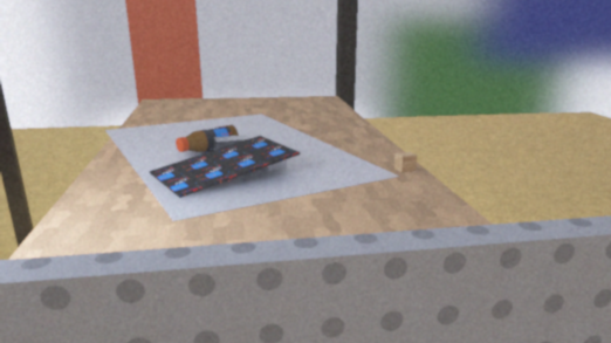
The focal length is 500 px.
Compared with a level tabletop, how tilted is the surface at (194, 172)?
9 deg

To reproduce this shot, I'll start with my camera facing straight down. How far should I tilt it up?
72 deg

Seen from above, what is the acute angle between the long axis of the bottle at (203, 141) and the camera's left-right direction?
42 deg

